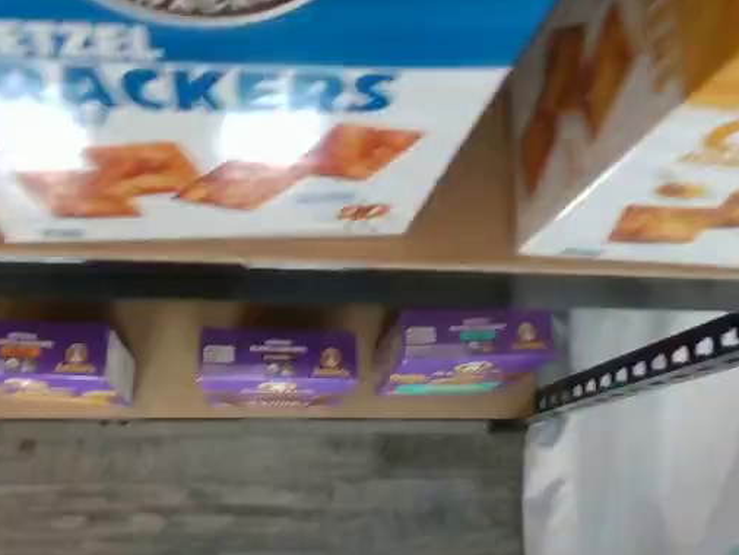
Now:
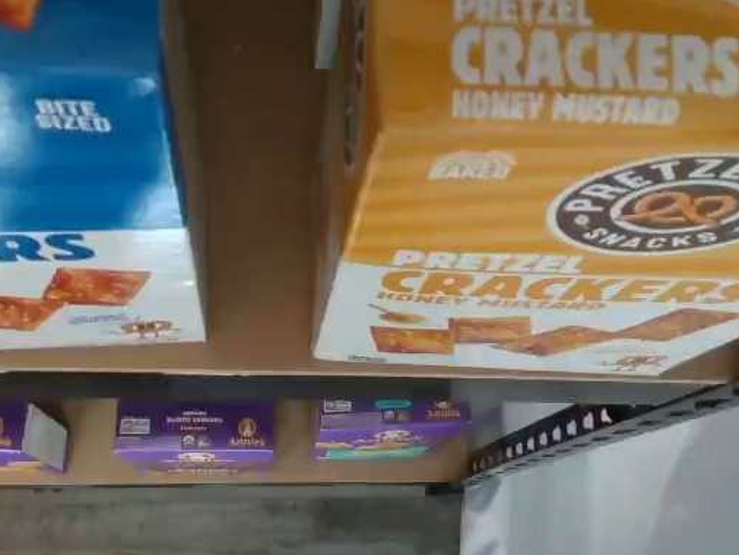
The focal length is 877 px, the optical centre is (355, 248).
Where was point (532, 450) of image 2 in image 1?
[622, 382]
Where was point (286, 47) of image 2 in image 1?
out of view
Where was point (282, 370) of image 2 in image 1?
[486, 265]
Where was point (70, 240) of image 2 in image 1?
[379, 83]
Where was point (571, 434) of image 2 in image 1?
[679, 362]
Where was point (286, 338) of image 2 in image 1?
[489, 232]
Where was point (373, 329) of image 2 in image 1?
[629, 208]
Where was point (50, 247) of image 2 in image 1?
[352, 93]
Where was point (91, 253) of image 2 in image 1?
[387, 102]
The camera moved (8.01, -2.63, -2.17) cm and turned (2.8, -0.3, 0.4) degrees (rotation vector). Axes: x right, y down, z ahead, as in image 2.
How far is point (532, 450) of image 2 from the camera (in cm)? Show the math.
Same point in image 1: (622, 382)
Lens distortion: small
With the camera's turn undone = (622, 382) rotated by (-2.8, 0.3, -0.4) degrees = (630, 425)
Parallax in x = 630 − 532 = 98 px
Pixels from centre = 630 − 355 = 275 px
Depth = (focal length × move right − pixels from centre × move ahead) / parallax = (877 × 8.01 − 275 × (-2.17)) / 98 = (7024.77 − (-596.75)) / 98 = 7621.52 / 98 = 77.8 cm
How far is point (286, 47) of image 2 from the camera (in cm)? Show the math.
Same point in image 1: out of view, so can't triangulate
Depth by eye ≈ 40.0 cm
